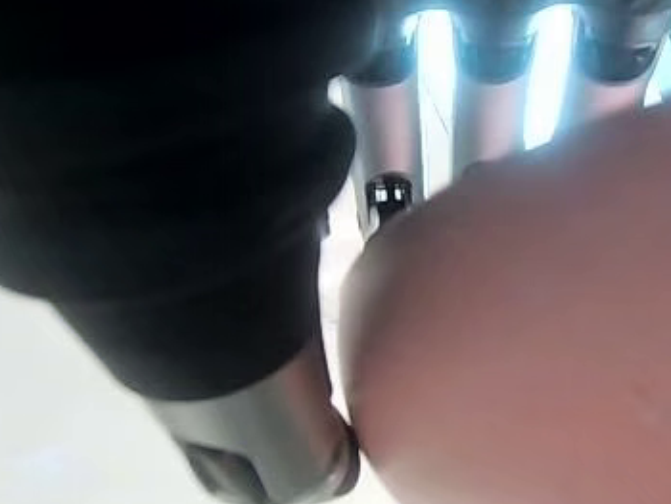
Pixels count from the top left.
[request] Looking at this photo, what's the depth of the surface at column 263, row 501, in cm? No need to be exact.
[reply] Around 10 cm
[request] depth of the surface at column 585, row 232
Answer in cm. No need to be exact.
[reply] Around 6 cm
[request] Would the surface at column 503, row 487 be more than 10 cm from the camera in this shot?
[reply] No
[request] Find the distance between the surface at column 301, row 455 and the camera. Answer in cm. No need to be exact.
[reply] Around 9 cm
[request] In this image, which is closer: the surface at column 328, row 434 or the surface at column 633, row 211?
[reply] The surface at column 633, row 211
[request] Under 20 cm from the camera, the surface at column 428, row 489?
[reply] Yes
